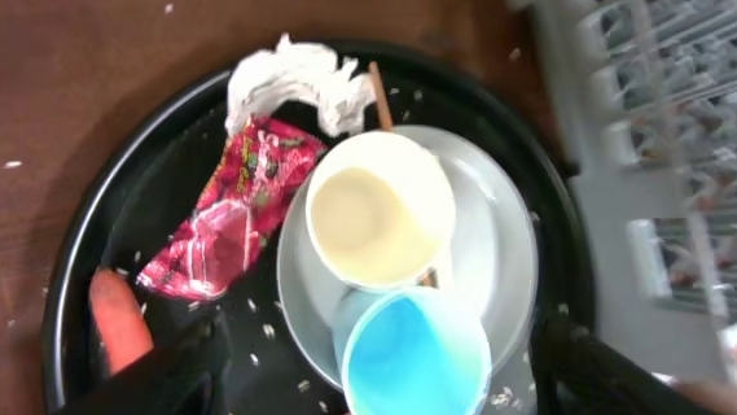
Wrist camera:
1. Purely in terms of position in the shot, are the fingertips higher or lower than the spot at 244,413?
The fingertips are higher in the shot.
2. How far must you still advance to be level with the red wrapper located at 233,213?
155 mm.
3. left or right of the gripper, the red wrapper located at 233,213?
My answer: left.
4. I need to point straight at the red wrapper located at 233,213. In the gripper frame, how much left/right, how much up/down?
It's 93 mm to the left and 60 mm down.
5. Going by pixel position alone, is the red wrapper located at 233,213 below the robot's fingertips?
No.
